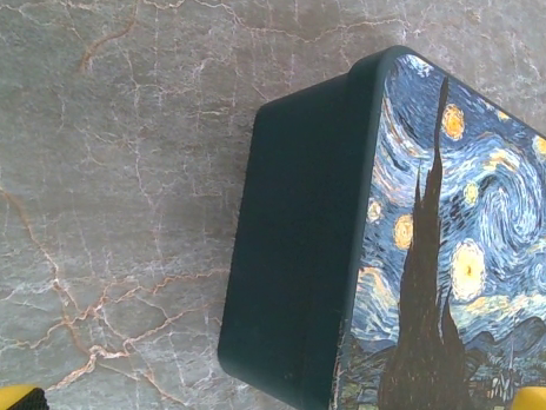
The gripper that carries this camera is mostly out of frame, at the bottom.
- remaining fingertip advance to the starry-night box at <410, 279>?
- Roughly 6.3 cm
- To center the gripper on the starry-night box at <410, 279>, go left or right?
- Right
